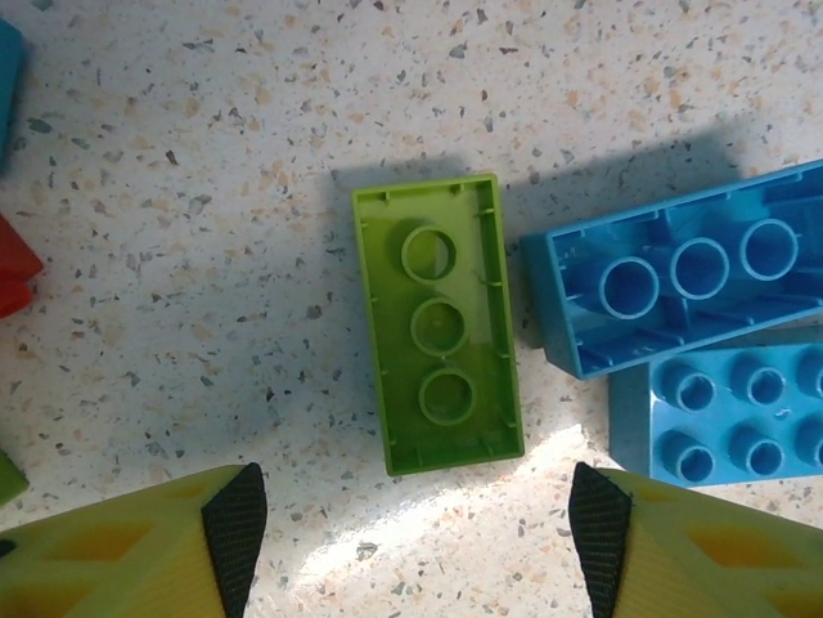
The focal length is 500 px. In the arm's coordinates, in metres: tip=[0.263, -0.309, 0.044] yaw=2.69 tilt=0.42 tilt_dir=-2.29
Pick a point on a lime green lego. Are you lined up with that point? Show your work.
Lime green lego: at (430, 237)
Spot straight below the gripper: (408, 454)
Gap right in the image ≈ 0.006 m
Gap up in the image ≈ 0.048 m
Image right, in the arm's axes = (cos(yaw), sin(yaw)) = (cos(2.69), sin(2.69)) = (-0.900, 0.436)
Image up, in the arm's axes = (-sin(yaw), cos(yaw)) = (-0.436, -0.900)
Move = gap right × image right + gap up × image up = 0.006 × (-0.900, 0.436) + 0.048 × (-0.436, -0.900) = (-0.026, -0.041) m
New position = tip + move = (0.263, -0.309) + (-0.026, -0.041) = (0.237, -0.350) m
Distance to move = √((-0.026)² + (-0.041)²) = 0.049 m
Lined up (within 0.02 m)? 0.049 ≥ 0.02, so no
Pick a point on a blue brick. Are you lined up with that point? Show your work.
Blue brick: at (661, 280)
Spot straight below the gripper: (408, 454)
Gap right in the image ≈ 0.055 m
Gap up in the image ≈ 0.039 m
Image right, in the arm's axes = (cos(yaw), sin(yaw)) = (cos(2.69), sin(2.69)) = (-0.900, 0.436)
Image up, in the arm's axes = (-sin(yaw), cos(yaw)) = (-0.436, -0.900)
Move = gap right × image right + gap up × image up = 0.055 × (-0.900, 0.436) + 0.039 × (-0.436, -0.900) = (-0.067, -0.011) m
New position = tip + move = (0.263, -0.309) + (-0.067, -0.011) = (0.196, -0.320) m
Distance to move = √((-0.067)² + (-0.011)²) = 0.068 m
Lined up (within 0.02 m)? 0.068 ≥ 0.02, so no
